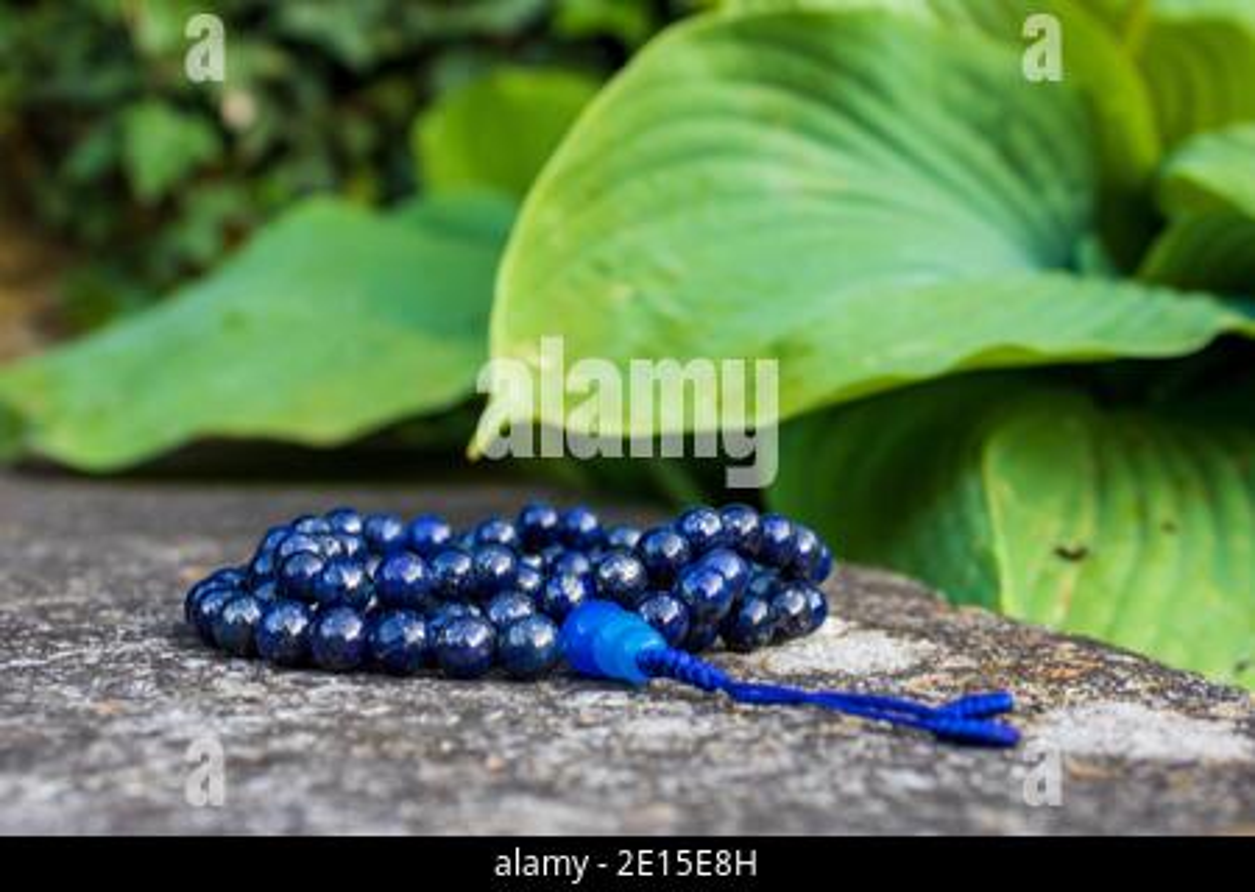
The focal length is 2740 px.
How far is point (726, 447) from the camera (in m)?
0.568
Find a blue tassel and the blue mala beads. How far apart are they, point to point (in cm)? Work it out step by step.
Blue tassel: at (656, 659), depth: about 36.3 cm
Blue mala beads: at (548, 603), depth: about 38.5 cm
Difference across the image: about 1.6 cm
Depth difference = 38.5 - 36.3 = 2.2 cm
Total distance = sqrt(difference across the image^2 + depth difference^2) = sqrt(1.6^2 + 2.2^2) = 2.7 cm
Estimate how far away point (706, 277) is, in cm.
50.6
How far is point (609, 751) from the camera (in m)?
0.338
